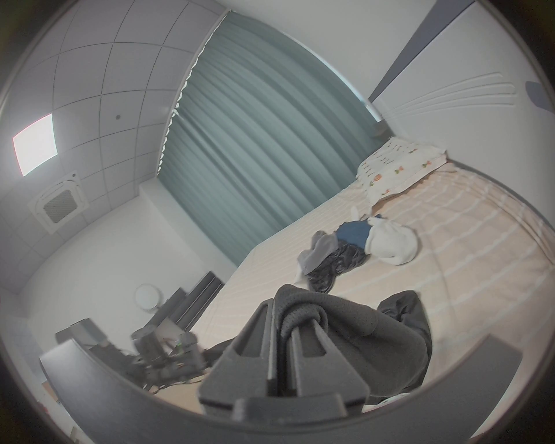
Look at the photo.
I want to know how far pixel (226,233) is from the camera. Use m. Answer in a sentence.
The depth is 2.76 m.
Of pixel (367,184) and pixel (216,253), which sits deeper in the scene? Answer in a sentence.
Pixel (216,253) is the farther one.
Who's closer to the camera, pixel (309,120) or pixel (287,208)? Answer in a sentence.
Pixel (309,120) is nearer.
Is pixel (196,122) farther from the camera than pixel (173,175)? Answer yes or no.
no
need distance pixel (173,175) to pixel (287,208)
Use m. Tell me briefly.
About 2.37 m apart.
